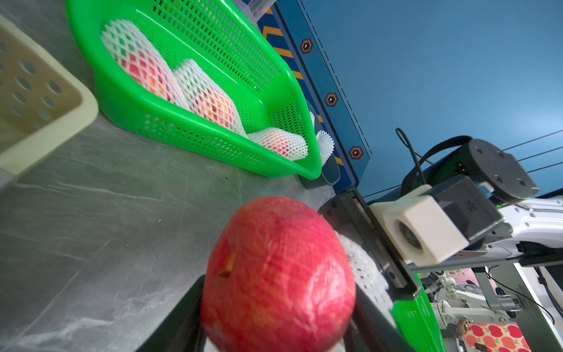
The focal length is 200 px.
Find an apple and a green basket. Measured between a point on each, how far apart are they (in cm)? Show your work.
Apple: at (278, 301), depth ~ 5.9 cm
Green basket: at (204, 31), depth ~ 34.1 cm
Difference in the image plane ~ 29.3 cm
Depth difference = 34.1 - 5.9 = 28.2 cm
Distance = sqrt(difference in the image plane**2 + depth difference**2) = sqrt(29.3**2 + 28.2**2) = 40.7 cm
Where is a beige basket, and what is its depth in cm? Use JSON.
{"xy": [47, 104], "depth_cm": 13.8}
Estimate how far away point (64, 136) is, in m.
0.115
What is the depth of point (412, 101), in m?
0.592
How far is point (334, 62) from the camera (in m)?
0.664
